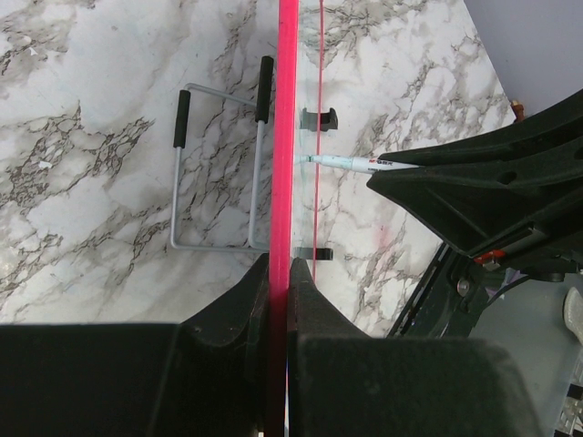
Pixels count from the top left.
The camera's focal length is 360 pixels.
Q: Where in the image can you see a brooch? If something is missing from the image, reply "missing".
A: missing
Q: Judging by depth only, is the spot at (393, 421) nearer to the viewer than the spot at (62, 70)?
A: Yep
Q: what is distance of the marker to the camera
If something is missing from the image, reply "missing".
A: Approximately 9.3 in
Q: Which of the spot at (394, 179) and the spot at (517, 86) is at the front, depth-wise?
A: The spot at (394, 179)
